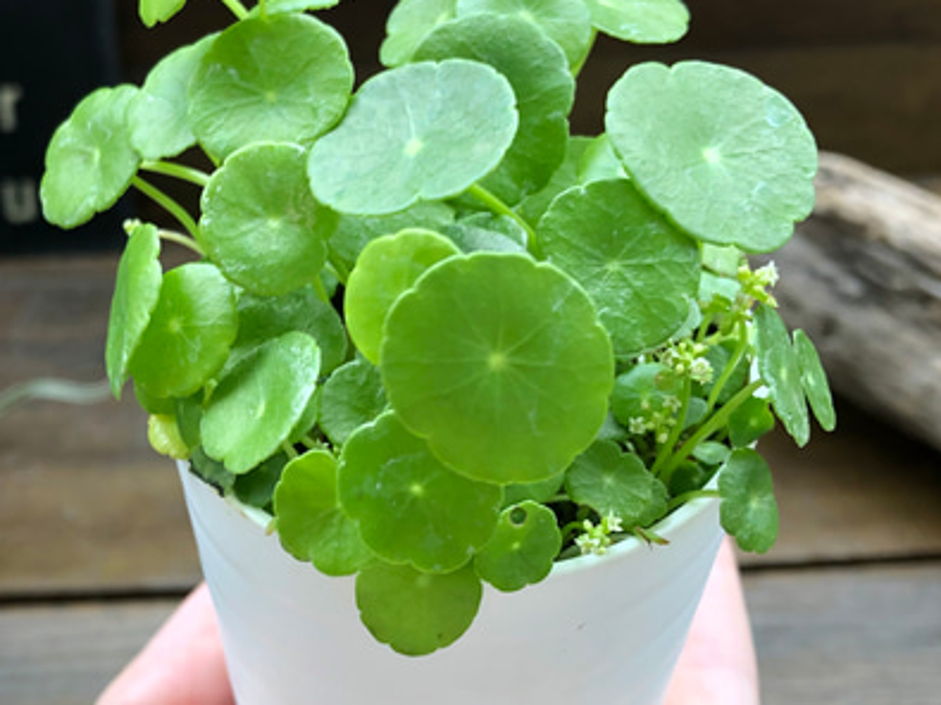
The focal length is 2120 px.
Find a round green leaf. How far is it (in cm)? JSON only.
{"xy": [499, 365], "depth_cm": 25.5}
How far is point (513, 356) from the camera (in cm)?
25.6
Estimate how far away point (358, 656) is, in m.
0.30
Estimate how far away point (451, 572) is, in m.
0.27
